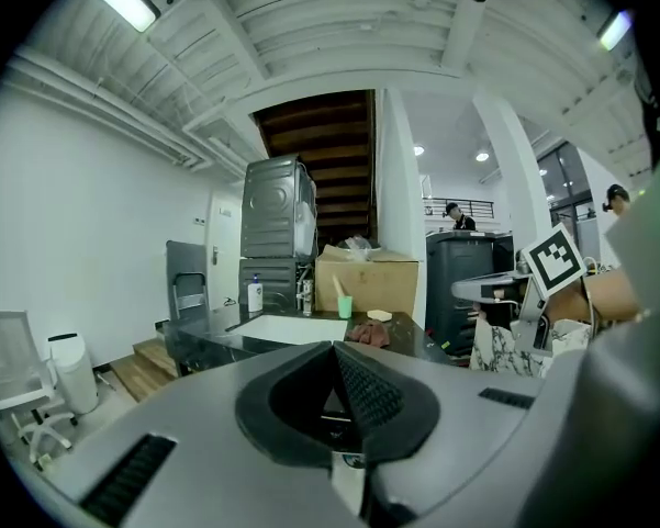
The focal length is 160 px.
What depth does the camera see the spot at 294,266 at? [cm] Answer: 117.1 centimeters.
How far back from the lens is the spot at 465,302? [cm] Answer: 100.1 centimeters.
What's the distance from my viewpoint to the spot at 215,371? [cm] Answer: 6.3 centimeters.
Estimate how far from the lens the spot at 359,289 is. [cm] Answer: 83.2 centimeters.
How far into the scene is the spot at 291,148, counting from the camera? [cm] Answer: 175.7 centimeters.
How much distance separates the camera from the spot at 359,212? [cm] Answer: 244.6 centimeters.
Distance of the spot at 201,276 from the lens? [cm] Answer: 204.4 centimeters.
